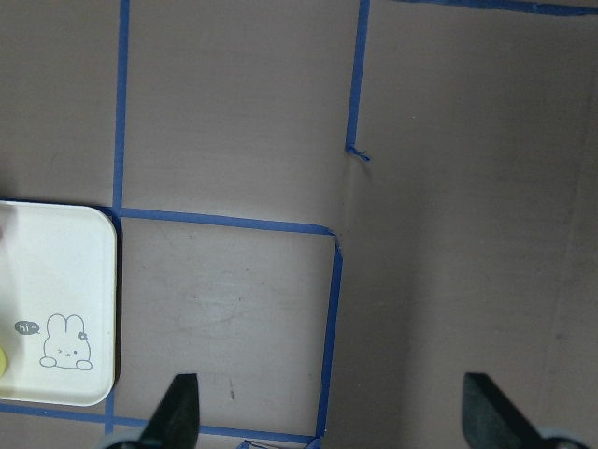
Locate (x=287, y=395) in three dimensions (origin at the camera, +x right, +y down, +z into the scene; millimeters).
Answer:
(-17, 191, 481)

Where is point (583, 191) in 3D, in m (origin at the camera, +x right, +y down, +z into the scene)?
(0.291, -0.034, 0.447)

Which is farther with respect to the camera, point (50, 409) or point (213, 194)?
point (50, 409)

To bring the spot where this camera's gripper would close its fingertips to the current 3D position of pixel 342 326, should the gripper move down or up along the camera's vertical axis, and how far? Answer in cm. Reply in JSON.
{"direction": "down", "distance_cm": 5.4}

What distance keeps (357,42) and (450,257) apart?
24.2 cm

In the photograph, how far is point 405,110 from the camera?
44.2cm

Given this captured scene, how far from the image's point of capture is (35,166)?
0.459 m

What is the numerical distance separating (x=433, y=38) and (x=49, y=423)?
595 millimetres

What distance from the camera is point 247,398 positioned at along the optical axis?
0.483 meters

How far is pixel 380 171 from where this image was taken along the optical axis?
45.0 centimetres

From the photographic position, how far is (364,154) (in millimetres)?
448

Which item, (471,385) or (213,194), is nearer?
(471,385)

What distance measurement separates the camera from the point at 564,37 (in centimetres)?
43.0

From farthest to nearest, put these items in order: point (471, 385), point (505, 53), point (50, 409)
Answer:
point (50, 409)
point (505, 53)
point (471, 385)

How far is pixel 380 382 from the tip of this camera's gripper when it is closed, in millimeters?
345

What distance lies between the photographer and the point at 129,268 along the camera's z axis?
469 millimetres

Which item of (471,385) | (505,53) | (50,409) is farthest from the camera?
(50,409)

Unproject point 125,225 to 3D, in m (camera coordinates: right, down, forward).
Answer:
(-0.190, 0.002, 0.464)

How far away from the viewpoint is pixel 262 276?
46.6 centimetres

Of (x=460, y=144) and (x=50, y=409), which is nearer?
(x=460, y=144)

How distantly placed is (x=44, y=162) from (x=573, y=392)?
2.050 feet

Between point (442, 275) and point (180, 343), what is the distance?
0.966 feet

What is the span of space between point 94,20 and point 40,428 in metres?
0.457

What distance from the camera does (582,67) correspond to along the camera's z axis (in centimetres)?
43.3

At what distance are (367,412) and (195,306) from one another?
224 mm

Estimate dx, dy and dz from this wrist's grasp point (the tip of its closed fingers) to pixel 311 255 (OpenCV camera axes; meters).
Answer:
(-0.003, -0.024, 0.302)

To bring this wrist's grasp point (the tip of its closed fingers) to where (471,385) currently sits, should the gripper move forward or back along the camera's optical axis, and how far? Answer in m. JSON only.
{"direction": "back", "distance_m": 0.022}
